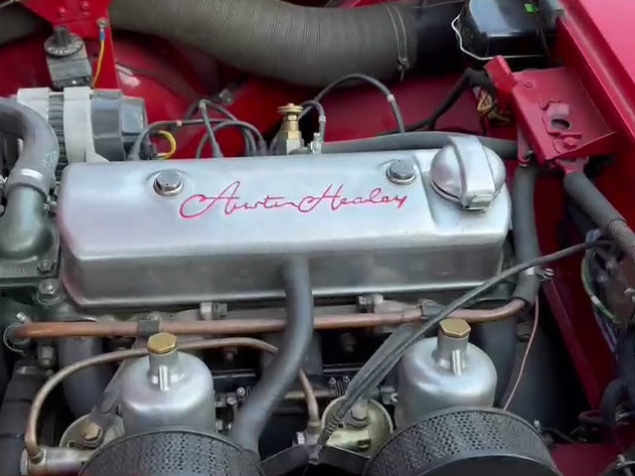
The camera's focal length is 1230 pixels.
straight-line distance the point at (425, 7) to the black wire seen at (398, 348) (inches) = 24.9
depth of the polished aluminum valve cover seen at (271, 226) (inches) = 44.0
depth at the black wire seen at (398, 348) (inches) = 41.3
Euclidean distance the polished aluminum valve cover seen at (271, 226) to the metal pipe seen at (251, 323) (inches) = 3.5
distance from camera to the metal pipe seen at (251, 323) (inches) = 43.6
